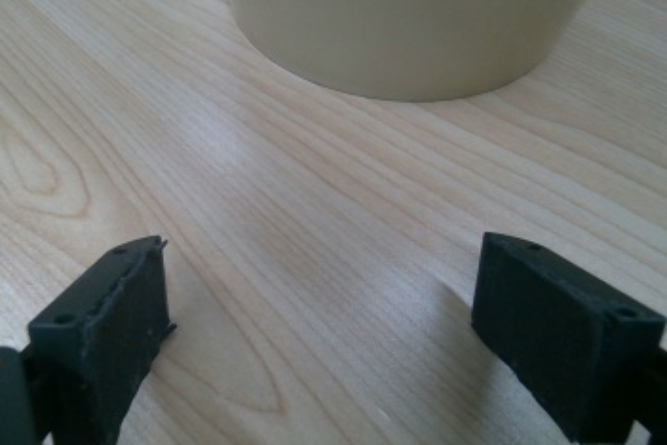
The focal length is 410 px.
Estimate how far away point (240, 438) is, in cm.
8.9
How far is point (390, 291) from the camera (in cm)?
10.6
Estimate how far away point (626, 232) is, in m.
0.114
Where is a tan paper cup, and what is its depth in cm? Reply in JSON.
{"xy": [394, 50], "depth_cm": 12.3}
